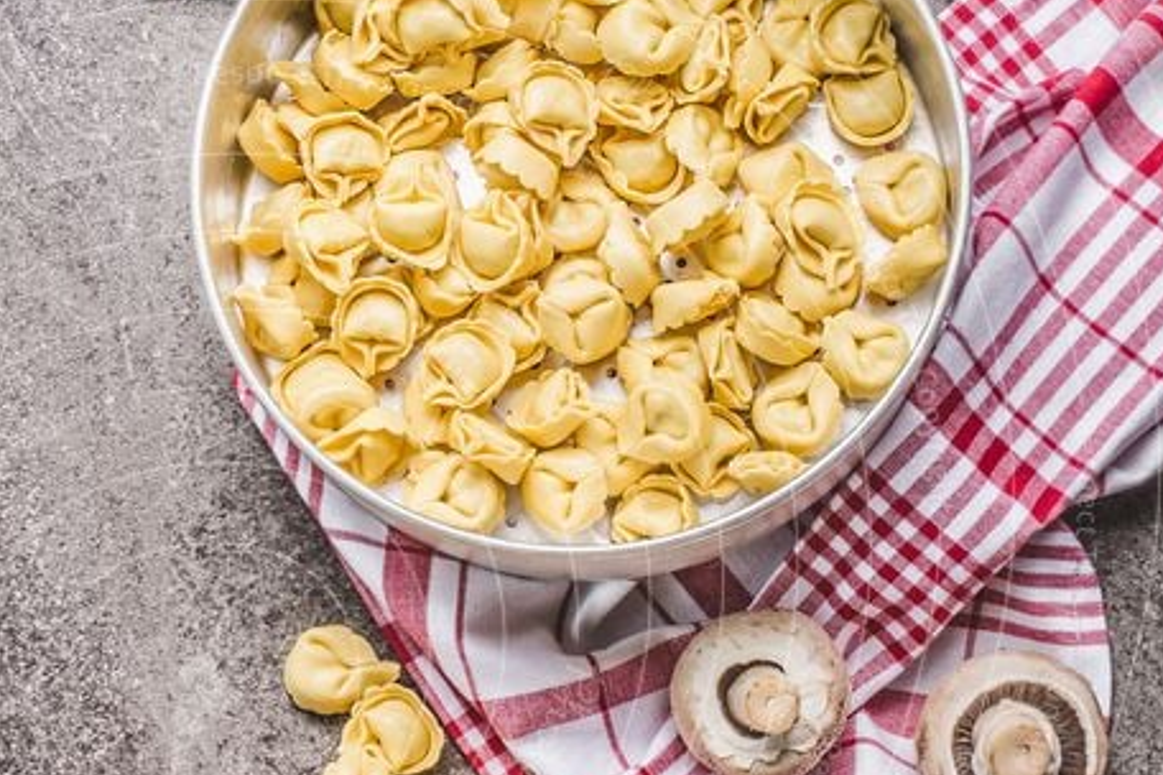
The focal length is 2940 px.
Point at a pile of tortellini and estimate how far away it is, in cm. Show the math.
Pixel: (585, 217)
Edges: (243, 314), (911, 121)
Apparent size = √((911 − 243)² + (314 − 121)²) = 695 px
Physical size ≈ 18.2 cm
Depth = focal length × physical size / apparent size = 2940 × 18.2 / 695 = 77.0 cm
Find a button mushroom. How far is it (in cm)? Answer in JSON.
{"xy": [1011, 745], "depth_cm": 74.7}
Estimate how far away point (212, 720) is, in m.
0.801
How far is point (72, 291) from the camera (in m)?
0.811
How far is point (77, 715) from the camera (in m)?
0.803
